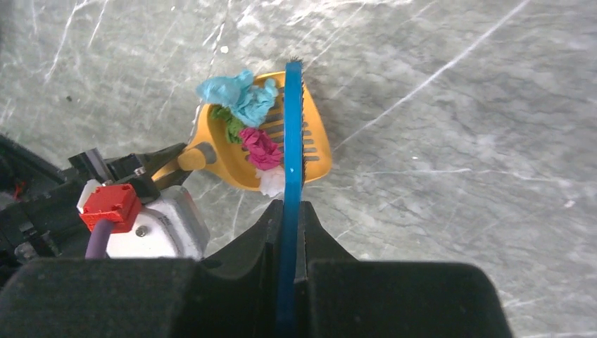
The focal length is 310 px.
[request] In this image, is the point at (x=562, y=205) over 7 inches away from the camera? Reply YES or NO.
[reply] YES
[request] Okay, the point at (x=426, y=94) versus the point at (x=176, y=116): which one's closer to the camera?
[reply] Comparing the point at (x=426, y=94) and the point at (x=176, y=116), the smaller distance from the camera belongs to the point at (x=426, y=94).
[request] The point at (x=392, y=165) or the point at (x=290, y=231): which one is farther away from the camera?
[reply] Comparing the point at (x=290, y=231) and the point at (x=392, y=165), the more distant object is the point at (x=392, y=165).
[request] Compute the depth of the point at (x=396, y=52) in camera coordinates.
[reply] The distance from the camera to the point at (x=396, y=52) is 9.7 inches.
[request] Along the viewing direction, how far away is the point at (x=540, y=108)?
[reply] Along the camera's viewing axis, the point at (x=540, y=108) is 9.2 inches out.
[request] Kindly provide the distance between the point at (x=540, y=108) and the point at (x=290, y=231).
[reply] A string stretched from the point at (x=540, y=108) to the point at (x=290, y=231) would measure 9.3 inches.
